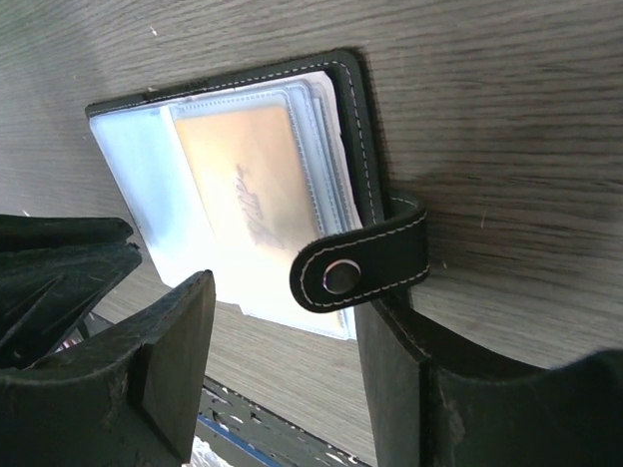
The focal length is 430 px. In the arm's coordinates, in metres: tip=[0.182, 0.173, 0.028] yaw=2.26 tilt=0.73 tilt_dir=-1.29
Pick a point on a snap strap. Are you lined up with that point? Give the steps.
Snap strap: at (359, 269)
Spot straight below the gripper: (318, 256)
Gap right in the picture: about 0.036 m
Gap up in the picture: about 0.035 m (measured in the arm's xy plane; from this camera angle, the point appears below the landing spot)
Picture right, in the arm's axes = (cos(yaw), sin(yaw)) = (cos(2.26), sin(2.26)) = (-0.636, 0.772)
Picture up, in the arm's axes = (-sin(yaw), cos(yaw)) = (-0.772, -0.636)
Move = gap right * picture right + gap up * picture up = 0.036 * (-0.636, 0.772) + 0.035 * (-0.772, -0.636) = (-0.050, 0.006) m
Target = tip + move = (0.182, 0.173) + (-0.050, 0.006) = (0.132, 0.179) m
Length of the move = sqrt((-0.050)^2 + 0.006^2) = 0.050 m
Lined up (within 0.02 m)? 0.050 >= 0.02, so no
